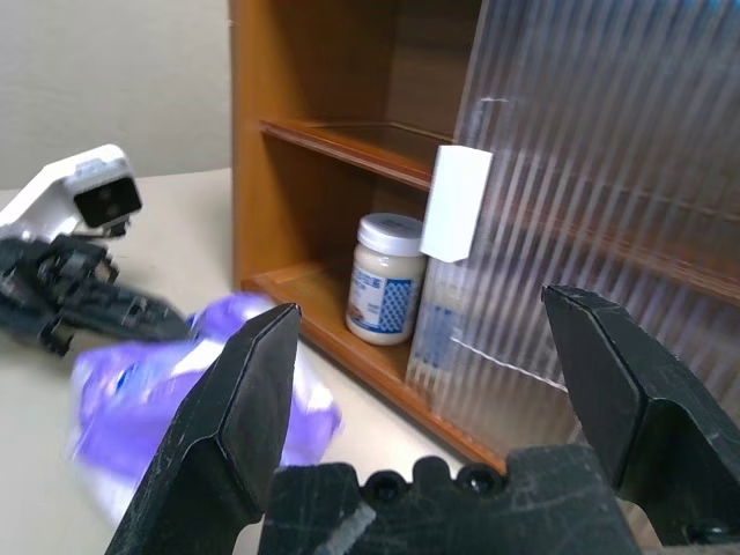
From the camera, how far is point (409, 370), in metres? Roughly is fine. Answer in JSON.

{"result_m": 0.29}

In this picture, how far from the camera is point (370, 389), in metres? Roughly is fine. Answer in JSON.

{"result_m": 0.34}

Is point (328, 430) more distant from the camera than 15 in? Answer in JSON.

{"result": false}

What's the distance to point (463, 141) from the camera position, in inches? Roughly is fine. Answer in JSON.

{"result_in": 9}

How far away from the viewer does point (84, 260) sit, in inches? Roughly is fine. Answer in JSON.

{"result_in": 11}

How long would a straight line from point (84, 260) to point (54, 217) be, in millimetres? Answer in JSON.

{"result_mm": 32}

